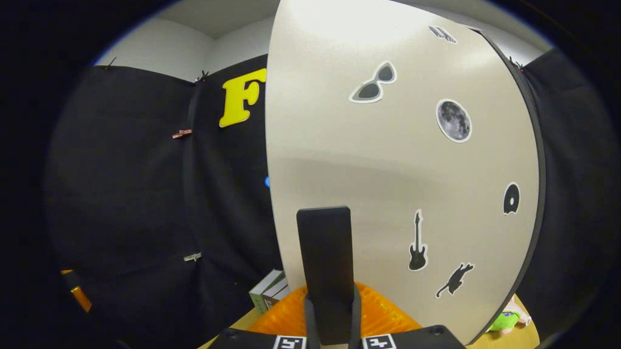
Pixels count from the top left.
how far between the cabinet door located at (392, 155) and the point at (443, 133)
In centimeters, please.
5.0 centimeters.
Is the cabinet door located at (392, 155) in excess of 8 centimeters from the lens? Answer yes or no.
Yes.
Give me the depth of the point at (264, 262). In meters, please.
0.753 meters.
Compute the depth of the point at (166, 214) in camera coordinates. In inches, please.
29.1 inches.
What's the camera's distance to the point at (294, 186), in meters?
0.139 meters.
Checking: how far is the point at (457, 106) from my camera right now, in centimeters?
12.1 centimeters.
